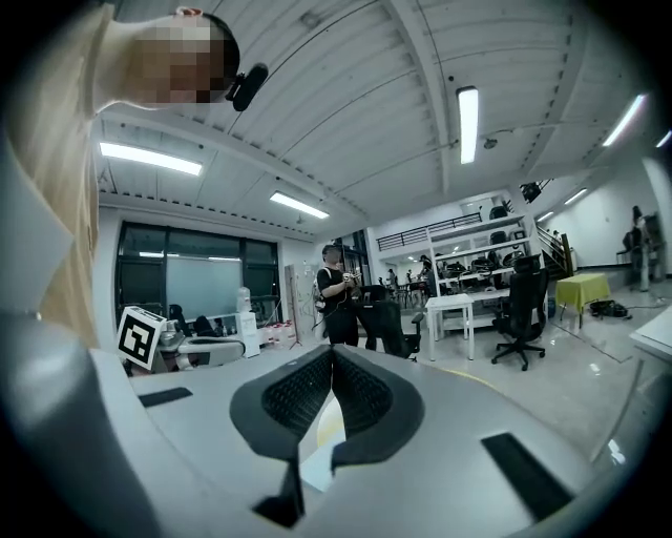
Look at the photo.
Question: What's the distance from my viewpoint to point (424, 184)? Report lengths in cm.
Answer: Close to 265.7 centimetres.

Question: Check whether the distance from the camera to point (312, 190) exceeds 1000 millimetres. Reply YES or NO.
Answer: YES

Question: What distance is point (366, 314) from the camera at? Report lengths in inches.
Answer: The camera is 58.2 inches from point (366, 314).

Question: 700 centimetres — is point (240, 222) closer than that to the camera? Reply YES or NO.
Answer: YES

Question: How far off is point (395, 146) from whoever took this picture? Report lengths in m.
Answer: 1.787 metres from the camera.

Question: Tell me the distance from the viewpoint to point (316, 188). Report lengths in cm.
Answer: The camera is 242.0 centimetres from point (316, 188).

